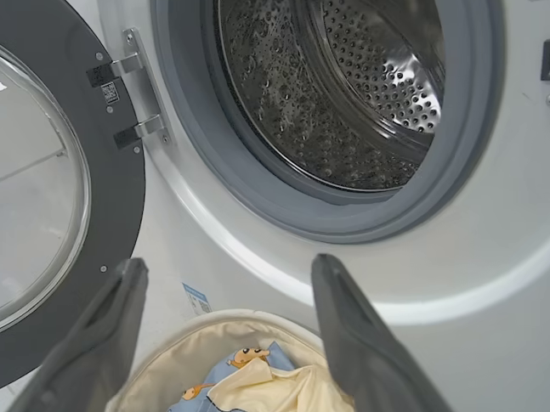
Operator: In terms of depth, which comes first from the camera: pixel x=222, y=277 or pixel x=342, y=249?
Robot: Pixel x=342, y=249.
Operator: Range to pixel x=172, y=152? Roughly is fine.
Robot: 53 cm.
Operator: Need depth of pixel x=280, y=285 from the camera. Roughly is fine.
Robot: 50 cm.
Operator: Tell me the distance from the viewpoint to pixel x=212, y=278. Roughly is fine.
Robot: 60 cm.
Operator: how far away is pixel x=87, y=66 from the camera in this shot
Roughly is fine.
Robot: 41 cm.
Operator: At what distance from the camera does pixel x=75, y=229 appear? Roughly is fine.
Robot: 46 cm.
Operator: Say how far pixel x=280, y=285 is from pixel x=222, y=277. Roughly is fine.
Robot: 12 cm.
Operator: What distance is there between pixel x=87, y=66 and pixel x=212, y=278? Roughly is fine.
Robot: 33 cm.
